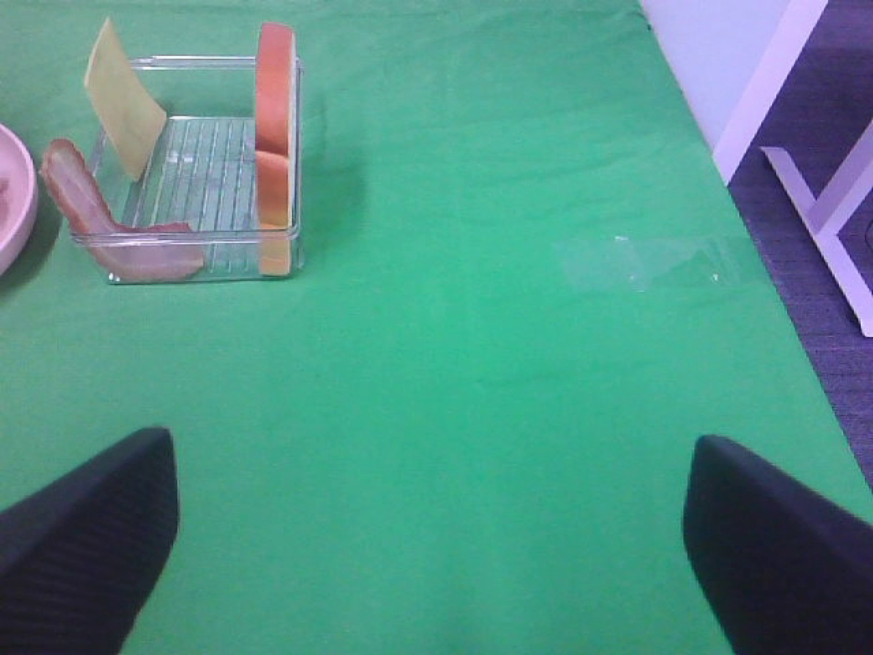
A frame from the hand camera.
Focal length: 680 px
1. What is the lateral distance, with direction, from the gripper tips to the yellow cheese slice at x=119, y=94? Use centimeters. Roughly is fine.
Left by 21cm
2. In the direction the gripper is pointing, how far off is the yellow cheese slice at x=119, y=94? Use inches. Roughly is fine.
15in
